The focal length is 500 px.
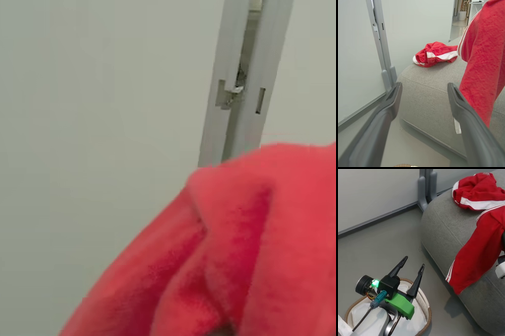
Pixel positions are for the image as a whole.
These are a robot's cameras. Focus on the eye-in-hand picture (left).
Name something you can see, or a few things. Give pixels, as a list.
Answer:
- red garment (296, 250)

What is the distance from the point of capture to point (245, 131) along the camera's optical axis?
2.317ft

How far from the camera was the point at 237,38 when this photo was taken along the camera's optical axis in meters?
0.66

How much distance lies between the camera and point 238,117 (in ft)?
2.30

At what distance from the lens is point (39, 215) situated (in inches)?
28.54

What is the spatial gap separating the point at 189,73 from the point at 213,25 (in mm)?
66

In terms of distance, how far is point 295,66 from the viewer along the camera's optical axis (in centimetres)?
67.6

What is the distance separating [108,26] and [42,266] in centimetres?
34.7

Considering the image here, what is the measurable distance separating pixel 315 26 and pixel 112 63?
0.27 metres

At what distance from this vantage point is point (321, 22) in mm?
656

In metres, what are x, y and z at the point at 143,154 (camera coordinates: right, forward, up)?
(-0.031, 0.705, 0.019)

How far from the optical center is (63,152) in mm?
699

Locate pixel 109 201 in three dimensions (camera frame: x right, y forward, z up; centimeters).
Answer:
(-8.0, 72.4, -4.8)

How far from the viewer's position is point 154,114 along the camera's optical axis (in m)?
0.69
